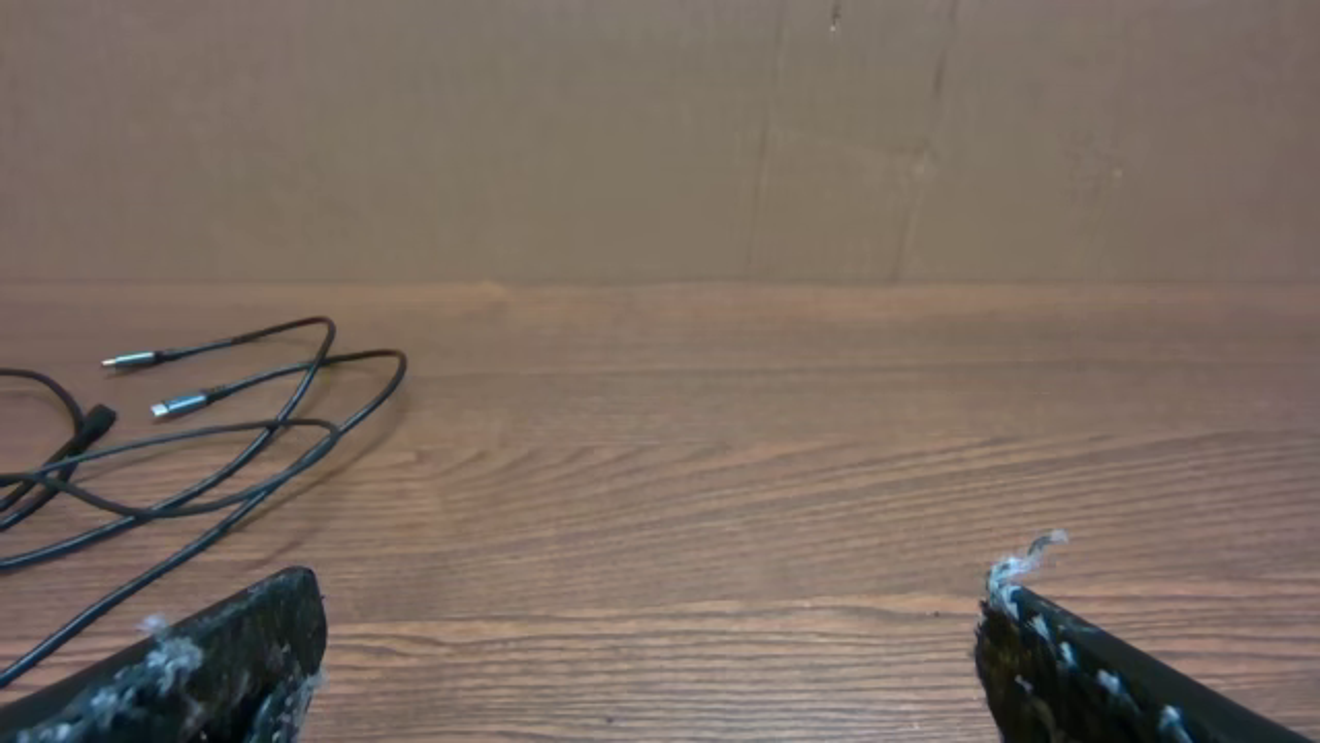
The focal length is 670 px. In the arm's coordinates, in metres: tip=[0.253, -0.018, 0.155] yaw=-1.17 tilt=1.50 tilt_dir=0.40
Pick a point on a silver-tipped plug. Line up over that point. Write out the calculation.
Silver-tipped plug: at (186, 403)
Going straight down, the gripper lands: below the image
Gap right in the image: about -0.293 m
Gap up in the image: about 0.287 m
Image right, in the arm's axes = (cos(yaw), sin(yaw)) = (cos(-1.17), sin(-1.17)) = (0.390, -0.921)
Image up, in the arm's axes = (-sin(yaw), cos(yaw)) = (0.921, 0.390)
Move = gap right * image right + gap up * image up = -0.293 * (0.390, -0.921) + 0.287 * (0.921, 0.390) = (0.150, 0.382) m
New position = tip + move = (0.253, -0.018) + (0.150, 0.382) = (0.403, 0.364) m
Length of the move = sqrt(0.150^2 + 0.382^2) = 0.410 m
Lined up already (within 0.02 m)? 0.410 >= 0.02, so no
